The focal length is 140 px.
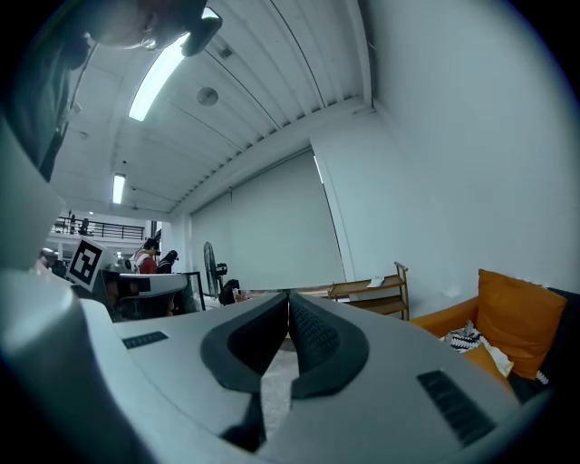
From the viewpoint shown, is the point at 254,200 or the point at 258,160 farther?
the point at 254,200

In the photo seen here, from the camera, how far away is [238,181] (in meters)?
2.318

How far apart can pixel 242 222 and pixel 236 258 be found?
0.631 m

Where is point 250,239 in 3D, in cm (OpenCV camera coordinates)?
(-64.7, 18.5, 212.4)

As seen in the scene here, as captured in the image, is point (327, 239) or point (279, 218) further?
point (279, 218)

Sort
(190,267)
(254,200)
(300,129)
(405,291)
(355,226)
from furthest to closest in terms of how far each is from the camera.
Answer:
(190,267) → (254,200) → (300,129) → (355,226) → (405,291)

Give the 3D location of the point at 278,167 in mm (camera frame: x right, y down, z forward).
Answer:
(-194, -935, 2000)

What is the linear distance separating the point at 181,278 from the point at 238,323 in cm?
18.9

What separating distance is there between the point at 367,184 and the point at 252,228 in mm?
1708

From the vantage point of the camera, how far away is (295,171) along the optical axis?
1.869 metres

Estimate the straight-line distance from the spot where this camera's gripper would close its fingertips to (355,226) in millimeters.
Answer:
1424

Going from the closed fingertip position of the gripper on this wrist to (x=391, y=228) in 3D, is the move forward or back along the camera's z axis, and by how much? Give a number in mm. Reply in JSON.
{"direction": "forward", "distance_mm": 1089}

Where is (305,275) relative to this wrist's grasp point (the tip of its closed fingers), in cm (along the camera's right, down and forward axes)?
(19.4, 56.3, 159.5)

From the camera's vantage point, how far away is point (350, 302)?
1267mm

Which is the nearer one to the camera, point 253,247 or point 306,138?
point 306,138

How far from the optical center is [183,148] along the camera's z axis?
1.558 metres

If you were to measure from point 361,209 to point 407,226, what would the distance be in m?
0.501

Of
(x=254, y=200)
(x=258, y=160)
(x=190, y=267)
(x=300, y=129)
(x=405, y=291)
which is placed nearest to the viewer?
(x=405, y=291)

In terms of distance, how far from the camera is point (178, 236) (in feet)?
9.509

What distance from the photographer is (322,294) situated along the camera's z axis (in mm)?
1658

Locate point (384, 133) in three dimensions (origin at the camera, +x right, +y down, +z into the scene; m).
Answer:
(1.099, -1.112, 1.239)

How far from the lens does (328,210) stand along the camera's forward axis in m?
1.641

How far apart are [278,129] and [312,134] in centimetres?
51.0

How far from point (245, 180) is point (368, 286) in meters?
2.340

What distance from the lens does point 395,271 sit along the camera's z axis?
1.144 m

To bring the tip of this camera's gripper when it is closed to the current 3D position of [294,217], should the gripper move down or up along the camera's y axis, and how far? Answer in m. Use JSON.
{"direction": "up", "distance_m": 0.188}

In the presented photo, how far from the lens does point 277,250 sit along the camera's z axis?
1.899m
